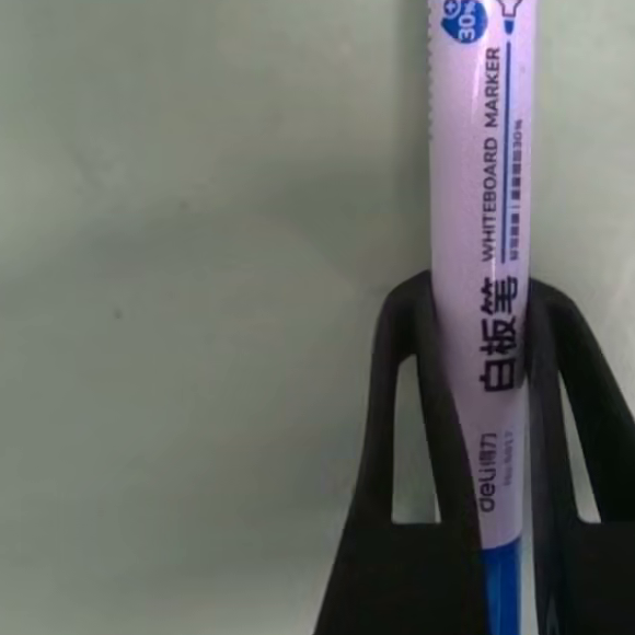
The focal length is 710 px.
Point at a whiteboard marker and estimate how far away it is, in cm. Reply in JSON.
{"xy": [480, 185], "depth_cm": 9.6}
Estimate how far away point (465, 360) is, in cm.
10.3
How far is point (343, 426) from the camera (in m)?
0.13
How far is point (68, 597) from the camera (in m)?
0.13
